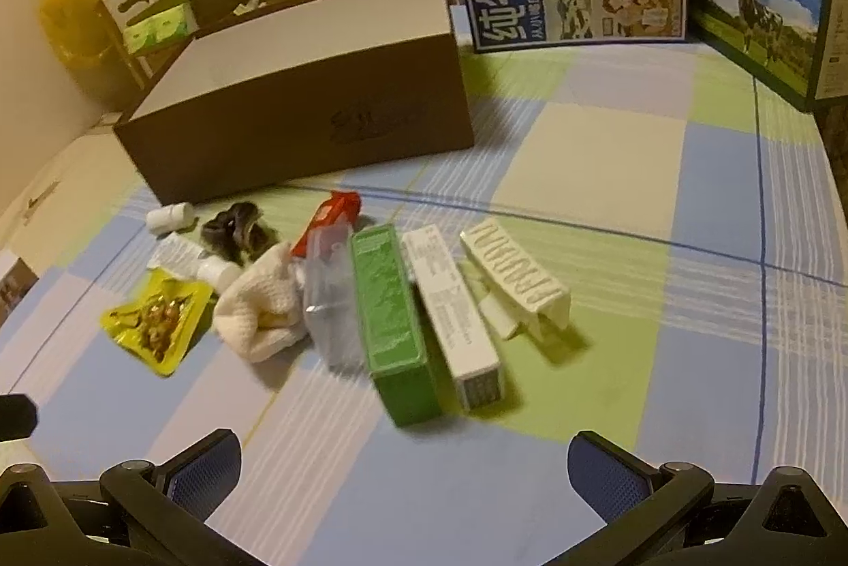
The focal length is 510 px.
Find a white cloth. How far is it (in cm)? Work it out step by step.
Location: (259, 313)
Edges: (226, 343), (296, 284)
Size in pixels = sqrt((296 - 226)^2 + (343 - 284)^2) = 92 px
True size: about 6.2 cm
Distance = focal length * true size / size in pixels = 510 * 6.2 / 92 = 34.4 cm
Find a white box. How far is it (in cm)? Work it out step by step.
Location: (471, 356)
Edges: (431, 324), (476, 307)
Size in pixels = sqrt((476 - 431)^2 + (324 - 307)^2) = 48 px
True size: about 2.7 cm
Distance = focal length * true size / size in pixels = 510 * 2.7 / 48 = 28.7 cm
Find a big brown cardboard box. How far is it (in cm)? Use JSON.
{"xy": [350, 76], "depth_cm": 39.6}
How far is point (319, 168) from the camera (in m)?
0.48
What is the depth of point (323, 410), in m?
0.31
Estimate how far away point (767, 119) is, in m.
0.38
